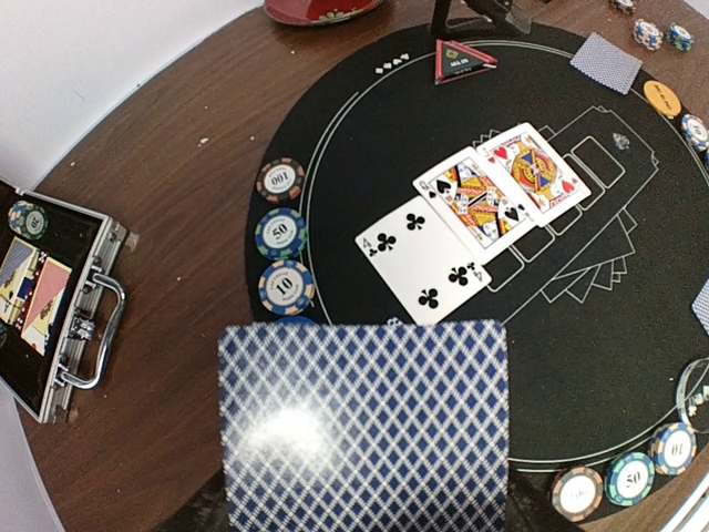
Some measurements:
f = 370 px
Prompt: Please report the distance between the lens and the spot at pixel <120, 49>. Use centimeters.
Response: 34.3

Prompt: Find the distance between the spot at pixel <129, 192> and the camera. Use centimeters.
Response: 32.8

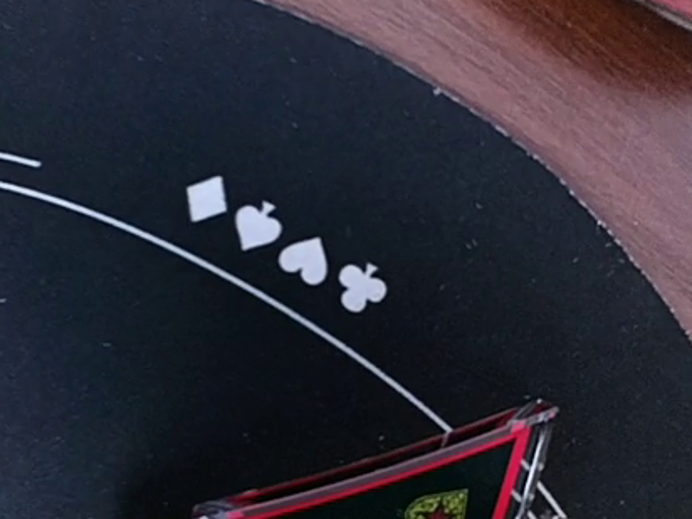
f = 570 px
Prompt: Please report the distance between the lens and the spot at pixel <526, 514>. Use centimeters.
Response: 9.9

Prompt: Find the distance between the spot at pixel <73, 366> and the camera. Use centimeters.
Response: 9.8

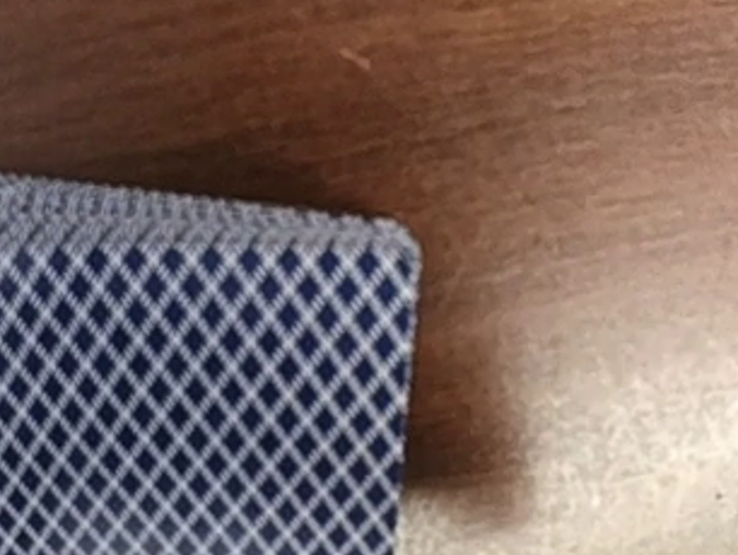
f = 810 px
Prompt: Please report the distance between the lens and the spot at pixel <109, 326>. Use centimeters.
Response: 8.8

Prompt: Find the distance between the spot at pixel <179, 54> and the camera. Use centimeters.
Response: 9.7

